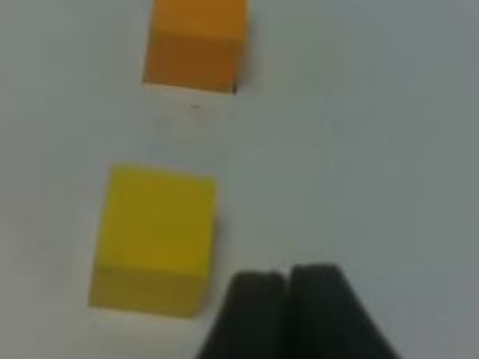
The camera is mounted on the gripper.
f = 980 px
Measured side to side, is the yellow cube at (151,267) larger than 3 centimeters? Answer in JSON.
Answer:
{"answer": true}
